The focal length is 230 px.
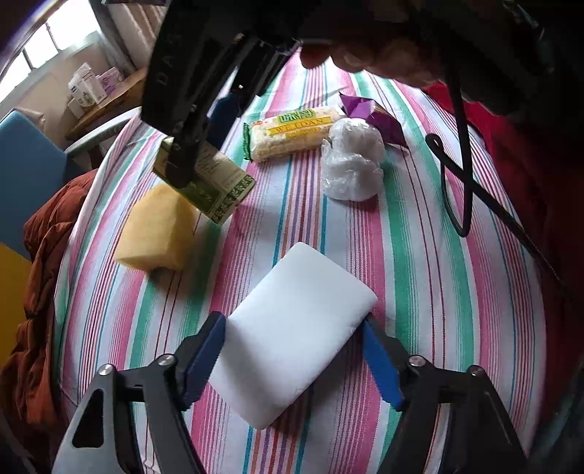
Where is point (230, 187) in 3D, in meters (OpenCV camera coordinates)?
(-0.039, -0.043, 0.135)

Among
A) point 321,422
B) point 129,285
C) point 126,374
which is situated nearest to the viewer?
point 126,374

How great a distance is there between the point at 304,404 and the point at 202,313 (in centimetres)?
8.8

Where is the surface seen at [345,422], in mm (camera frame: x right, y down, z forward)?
(31, 95, 99)

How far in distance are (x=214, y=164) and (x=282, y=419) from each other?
16.4cm

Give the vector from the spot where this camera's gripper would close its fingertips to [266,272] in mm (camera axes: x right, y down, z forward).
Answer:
(-16, -23, 16)

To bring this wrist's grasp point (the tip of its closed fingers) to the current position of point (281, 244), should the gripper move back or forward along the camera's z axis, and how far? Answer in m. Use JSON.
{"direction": "forward", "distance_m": 0.023}

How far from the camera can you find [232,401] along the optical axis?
96 millimetres

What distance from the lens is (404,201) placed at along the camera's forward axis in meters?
0.154

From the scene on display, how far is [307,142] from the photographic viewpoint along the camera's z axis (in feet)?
0.594

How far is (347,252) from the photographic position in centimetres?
14.4

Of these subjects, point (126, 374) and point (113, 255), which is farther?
point (113, 255)

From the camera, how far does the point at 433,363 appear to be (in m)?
0.104

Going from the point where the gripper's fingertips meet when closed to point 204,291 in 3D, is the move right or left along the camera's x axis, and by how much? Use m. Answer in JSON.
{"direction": "left", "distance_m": 0.059}

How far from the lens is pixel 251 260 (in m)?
0.152

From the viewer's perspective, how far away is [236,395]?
0.097 m

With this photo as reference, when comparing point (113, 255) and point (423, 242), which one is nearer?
point (423, 242)

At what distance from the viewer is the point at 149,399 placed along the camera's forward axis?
5.0 centimetres

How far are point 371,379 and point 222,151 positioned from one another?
23.7cm

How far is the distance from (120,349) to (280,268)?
0.149 meters

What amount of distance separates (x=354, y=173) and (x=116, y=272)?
8.63 inches

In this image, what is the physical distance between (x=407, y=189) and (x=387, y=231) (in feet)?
0.153

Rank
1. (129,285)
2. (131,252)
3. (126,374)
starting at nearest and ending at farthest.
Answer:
1. (126,374)
2. (131,252)
3. (129,285)

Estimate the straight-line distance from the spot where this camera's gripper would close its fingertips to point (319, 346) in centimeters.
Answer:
3.3

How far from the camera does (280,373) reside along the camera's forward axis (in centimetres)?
9.8

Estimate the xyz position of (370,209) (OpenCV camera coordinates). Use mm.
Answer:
(59, -34, 156)

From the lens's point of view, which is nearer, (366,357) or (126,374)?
(126,374)
